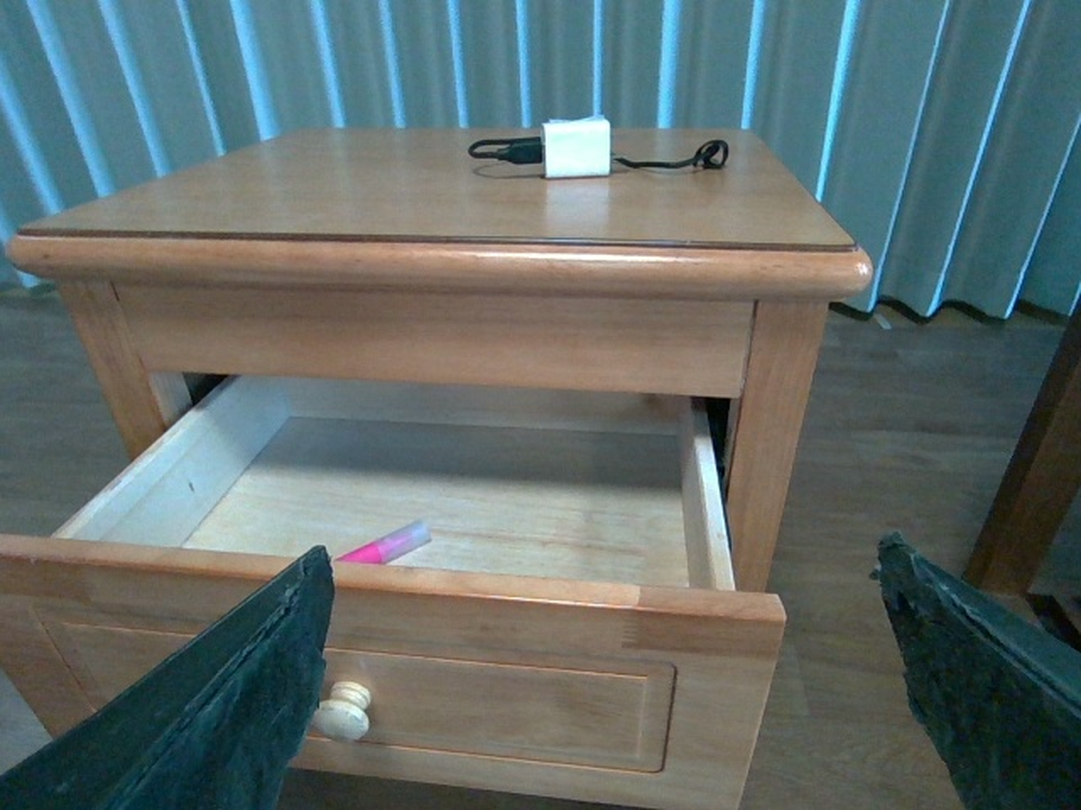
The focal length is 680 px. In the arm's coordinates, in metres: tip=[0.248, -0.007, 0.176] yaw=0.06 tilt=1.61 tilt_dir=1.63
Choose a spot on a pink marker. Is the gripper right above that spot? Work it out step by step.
Pink marker: at (384, 544)
Spot straight below the gripper: below the picture
Gap right in the picture ≈ -0.118 m
Gap up in the picture ≈ 0.267 m
Picture right, in the arm's axes = (cos(yaw), sin(yaw)) = (cos(0.06), sin(0.06)) = (0.998, 0.060)
Picture up, in the arm's axes = (-sin(yaw), cos(yaw)) = (-0.060, 0.998)
Move = gap right × picture right + gap up × picture up = -0.118 × (0.998, 0.060) + 0.267 × (-0.060, 0.998) = (-0.134, 0.259) m
Goal = tip + move = (0.248, -0.007) + (-0.134, 0.259) = (0.114, 0.252) m
Length of the move = √((-0.134)² + 0.259²) = 0.292 m
Lined up (within 0.02 m)? 0.292 ≥ 0.02, so no
